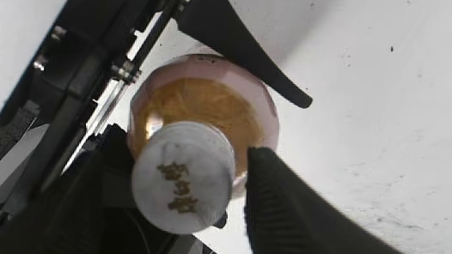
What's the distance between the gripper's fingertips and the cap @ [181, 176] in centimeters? 0.3 centimetres
